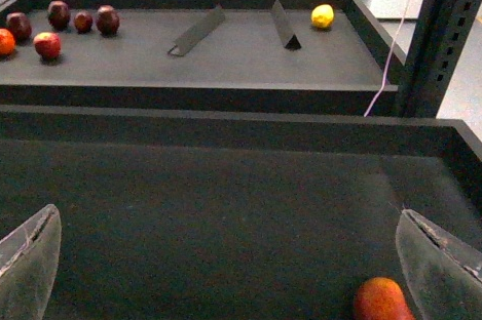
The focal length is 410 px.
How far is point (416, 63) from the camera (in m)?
0.747
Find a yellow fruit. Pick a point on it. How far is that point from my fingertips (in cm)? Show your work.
Where the fingertips would meet: pixel (226, 222), depth ≈ 10.0 cm
Yellow fruit: pixel (322, 16), depth ≈ 130.8 cm
Ahead = object depth - fingertip depth = 130.8 - 10.0 = 120.8 cm
Right of the fingertips ≈ 40.2 cm
Down from the fingertips ≈ -38.9 cm
Distance = sqrt(ahead^2 + right^2 + down^2) = sqrt(120.8^2 + 40.2^2 + (-38.9)^2) = 133.1 cm
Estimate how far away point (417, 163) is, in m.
0.760
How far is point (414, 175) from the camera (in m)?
0.730
